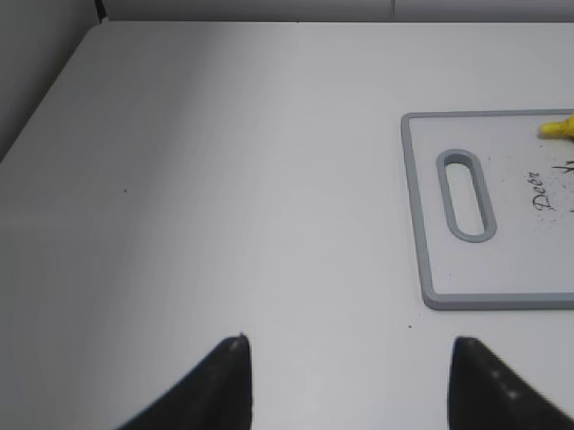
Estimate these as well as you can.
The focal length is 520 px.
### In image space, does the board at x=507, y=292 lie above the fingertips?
Yes.

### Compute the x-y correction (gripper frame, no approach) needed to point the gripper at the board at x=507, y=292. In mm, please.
Shift 121 mm right and 101 mm down.

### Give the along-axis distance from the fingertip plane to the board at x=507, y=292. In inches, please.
9.8 in ahead.

